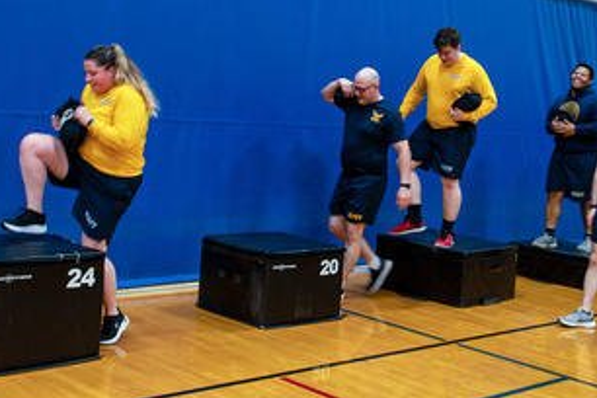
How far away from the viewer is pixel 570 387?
5.27 metres

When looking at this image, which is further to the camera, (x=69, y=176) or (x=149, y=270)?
(x=149, y=270)

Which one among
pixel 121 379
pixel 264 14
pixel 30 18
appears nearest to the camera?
pixel 121 379

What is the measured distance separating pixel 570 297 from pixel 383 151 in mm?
2130

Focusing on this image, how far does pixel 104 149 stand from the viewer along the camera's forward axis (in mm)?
5106

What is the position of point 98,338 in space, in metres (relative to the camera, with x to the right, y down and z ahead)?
(-1.02, 0.71, 4.91)

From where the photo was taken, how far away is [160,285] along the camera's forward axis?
6756 millimetres

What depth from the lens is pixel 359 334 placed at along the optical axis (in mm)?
6024

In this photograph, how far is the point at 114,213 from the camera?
5.19 metres

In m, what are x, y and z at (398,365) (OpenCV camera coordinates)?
(0.54, 0.91, 5.39)

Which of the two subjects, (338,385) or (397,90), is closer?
(338,385)

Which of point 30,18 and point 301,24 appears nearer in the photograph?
point 30,18

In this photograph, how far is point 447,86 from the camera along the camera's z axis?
7.47 meters

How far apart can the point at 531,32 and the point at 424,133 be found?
264cm

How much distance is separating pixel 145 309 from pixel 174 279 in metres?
0.72

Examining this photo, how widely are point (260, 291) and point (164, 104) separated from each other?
156cm

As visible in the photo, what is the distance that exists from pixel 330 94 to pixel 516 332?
2042 millimetres

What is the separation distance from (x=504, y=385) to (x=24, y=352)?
246cm

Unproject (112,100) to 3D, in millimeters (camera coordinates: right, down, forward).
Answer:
(-974, -516, 5075)

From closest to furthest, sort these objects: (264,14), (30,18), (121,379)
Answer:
(121,379) → (30,18) → (264,14)

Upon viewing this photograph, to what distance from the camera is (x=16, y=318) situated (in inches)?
177

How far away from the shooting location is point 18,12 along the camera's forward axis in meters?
5.77

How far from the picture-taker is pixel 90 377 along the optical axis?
182 inches
